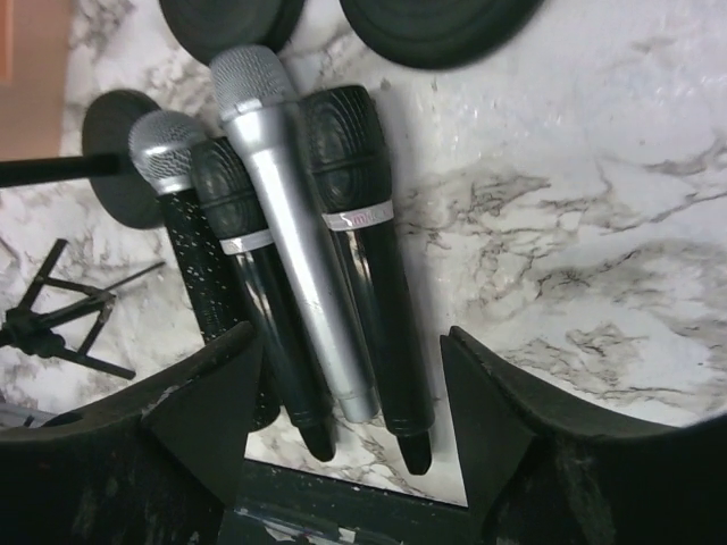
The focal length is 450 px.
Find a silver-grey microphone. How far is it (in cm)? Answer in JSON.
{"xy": [256, 95], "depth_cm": 23.6}
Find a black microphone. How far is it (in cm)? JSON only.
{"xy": [344, 144], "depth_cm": 22.2}
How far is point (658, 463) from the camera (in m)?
0.04
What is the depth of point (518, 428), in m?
0.07
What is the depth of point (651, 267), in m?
0.21
